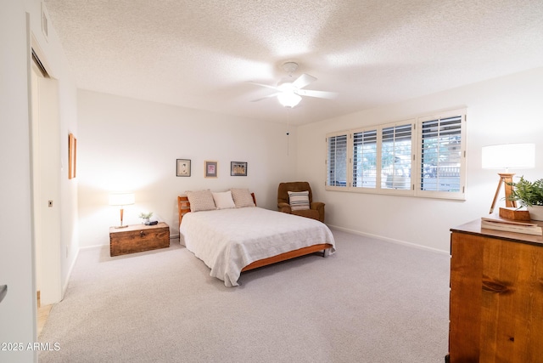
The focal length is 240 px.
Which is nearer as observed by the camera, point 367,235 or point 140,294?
point 140,294

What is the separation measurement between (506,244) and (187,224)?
154 inches

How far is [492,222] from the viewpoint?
1.38 m

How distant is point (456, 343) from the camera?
1.36m

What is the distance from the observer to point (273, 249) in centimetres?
304

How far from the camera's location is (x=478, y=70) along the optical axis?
3.01m

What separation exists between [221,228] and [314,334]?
1782 mm

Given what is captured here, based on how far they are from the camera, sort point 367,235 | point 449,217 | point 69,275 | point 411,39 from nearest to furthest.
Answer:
point 411,39 → point 69,275 → point 449,217 → point 367,235

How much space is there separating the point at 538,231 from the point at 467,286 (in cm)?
44

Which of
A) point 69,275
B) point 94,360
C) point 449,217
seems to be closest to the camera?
point 94,360

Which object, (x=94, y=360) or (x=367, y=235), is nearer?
(x=94, y=360)

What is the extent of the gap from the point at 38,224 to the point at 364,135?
16.6 ft

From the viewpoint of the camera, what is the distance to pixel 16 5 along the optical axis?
1213 millimetres

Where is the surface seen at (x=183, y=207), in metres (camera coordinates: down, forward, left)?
(0.51, 4.56, 1.69)

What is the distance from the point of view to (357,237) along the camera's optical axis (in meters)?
4.73

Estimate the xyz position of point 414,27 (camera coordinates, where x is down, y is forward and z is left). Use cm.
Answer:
(-137, 211, -127)

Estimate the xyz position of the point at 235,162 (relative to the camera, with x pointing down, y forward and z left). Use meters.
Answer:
(-0.42, 5.38, 0.82)

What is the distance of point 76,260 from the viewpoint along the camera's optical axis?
337cm

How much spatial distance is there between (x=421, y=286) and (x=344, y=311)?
44.8 inches

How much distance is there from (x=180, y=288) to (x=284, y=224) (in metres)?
1.59

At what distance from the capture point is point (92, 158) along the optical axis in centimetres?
388

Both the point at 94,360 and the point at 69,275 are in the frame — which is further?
the point at 69,275

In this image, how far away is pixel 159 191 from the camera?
447 cm
